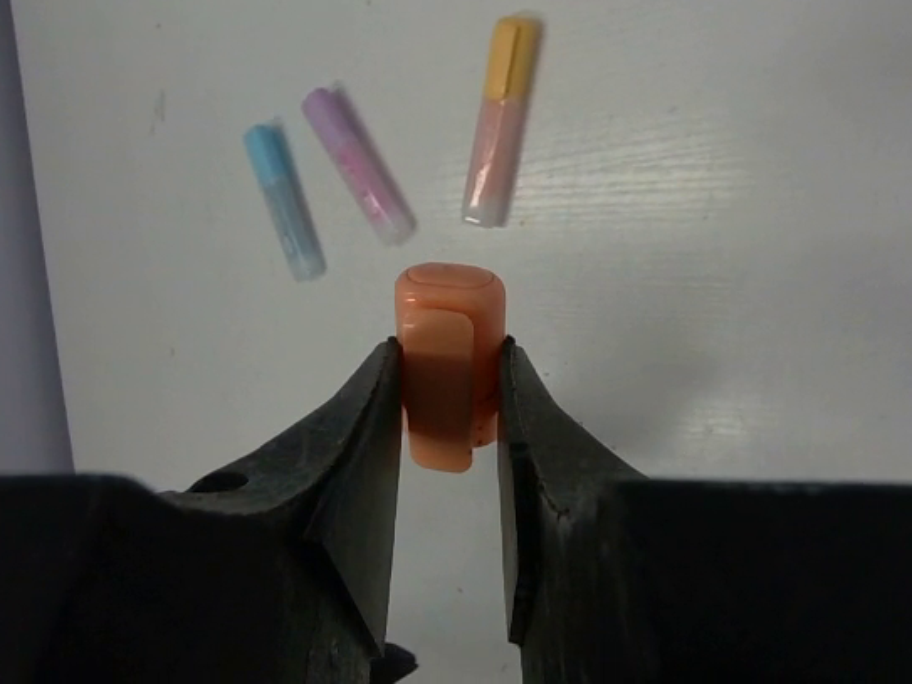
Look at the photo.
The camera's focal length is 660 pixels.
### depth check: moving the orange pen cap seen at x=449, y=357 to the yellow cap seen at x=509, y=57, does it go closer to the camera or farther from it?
farther

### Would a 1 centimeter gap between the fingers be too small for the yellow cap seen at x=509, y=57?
yes

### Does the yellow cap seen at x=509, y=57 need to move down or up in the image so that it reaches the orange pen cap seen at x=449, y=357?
down

